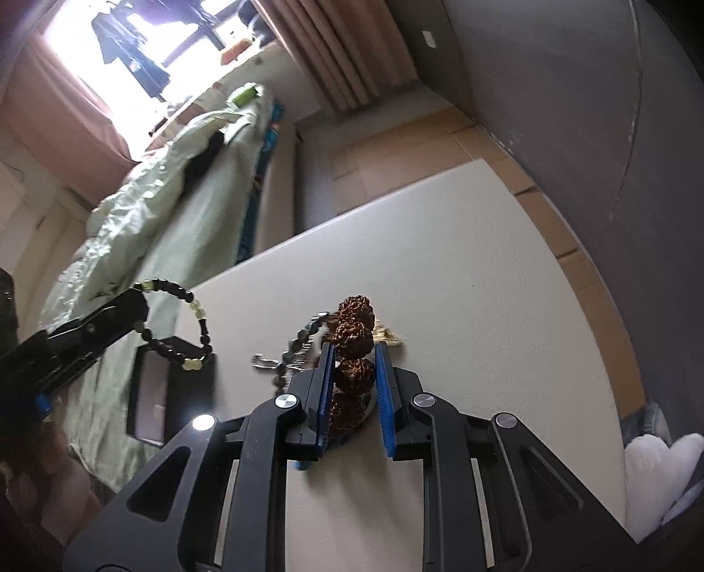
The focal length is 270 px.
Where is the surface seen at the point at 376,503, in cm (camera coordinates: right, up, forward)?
(1.6, -14.8, 13.5)

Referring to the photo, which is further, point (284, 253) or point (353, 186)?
point (353, 186)

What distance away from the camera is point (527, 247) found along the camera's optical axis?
0.174 meters

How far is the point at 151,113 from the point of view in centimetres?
165.9

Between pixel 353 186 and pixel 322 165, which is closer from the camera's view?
pixel 353 186

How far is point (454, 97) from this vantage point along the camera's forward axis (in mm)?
999

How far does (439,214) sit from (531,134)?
668mm

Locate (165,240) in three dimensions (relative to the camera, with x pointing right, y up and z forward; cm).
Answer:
(-45.3, 10.0, 53.7)

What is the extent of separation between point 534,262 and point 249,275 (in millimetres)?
295

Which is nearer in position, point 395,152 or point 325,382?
point 325,382

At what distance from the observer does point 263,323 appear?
0.261 meters

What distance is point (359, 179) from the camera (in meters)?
1.052

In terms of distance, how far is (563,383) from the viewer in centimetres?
12.1

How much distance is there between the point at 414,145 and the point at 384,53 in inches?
27.23

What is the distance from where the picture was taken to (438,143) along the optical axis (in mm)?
965

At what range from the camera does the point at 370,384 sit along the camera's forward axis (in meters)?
0.114

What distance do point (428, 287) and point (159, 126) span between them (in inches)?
99.50
